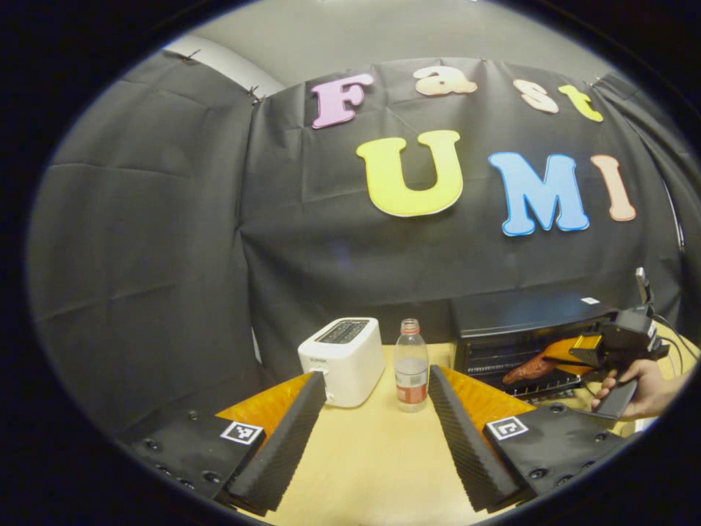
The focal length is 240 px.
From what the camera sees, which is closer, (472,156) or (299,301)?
(472,156)

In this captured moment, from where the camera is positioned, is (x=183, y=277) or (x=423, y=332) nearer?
(x=183, y=277)

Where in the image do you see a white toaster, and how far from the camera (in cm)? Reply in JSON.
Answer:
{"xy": [342, 360], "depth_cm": 40.8}

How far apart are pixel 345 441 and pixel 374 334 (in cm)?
30.2

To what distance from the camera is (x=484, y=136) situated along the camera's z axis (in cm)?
60.9

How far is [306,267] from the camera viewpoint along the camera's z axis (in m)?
0.814

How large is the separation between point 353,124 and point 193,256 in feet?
2.609

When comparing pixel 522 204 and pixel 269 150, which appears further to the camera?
pixel 269 150

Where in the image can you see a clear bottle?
[411, 365]

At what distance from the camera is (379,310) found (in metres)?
0.753

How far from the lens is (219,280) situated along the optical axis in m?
0.699

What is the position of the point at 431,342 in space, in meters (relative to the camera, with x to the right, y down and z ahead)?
(0.274, 0.310, 0.719)

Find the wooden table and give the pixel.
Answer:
(369, 467)

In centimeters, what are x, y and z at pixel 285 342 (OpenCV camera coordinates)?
(-26.8, 36.1, 86.4)

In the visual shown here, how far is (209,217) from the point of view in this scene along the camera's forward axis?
693 mm

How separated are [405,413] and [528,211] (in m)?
0.746

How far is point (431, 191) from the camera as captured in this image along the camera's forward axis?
0.669 m

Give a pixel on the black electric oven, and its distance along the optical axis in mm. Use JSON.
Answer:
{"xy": [523, 336], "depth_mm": 296}

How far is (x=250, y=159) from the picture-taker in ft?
2.830

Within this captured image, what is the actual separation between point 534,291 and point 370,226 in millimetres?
546

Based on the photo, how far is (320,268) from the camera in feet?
2.632
